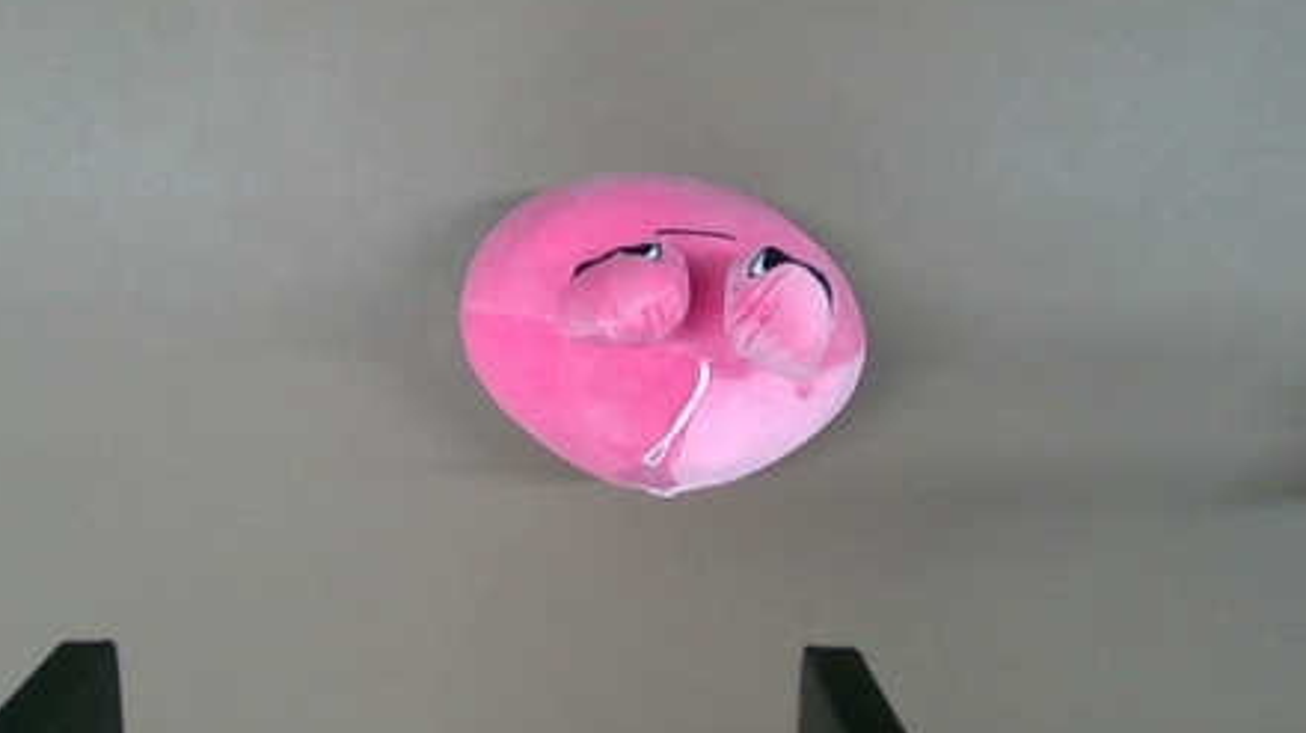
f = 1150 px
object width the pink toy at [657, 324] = 7 inches
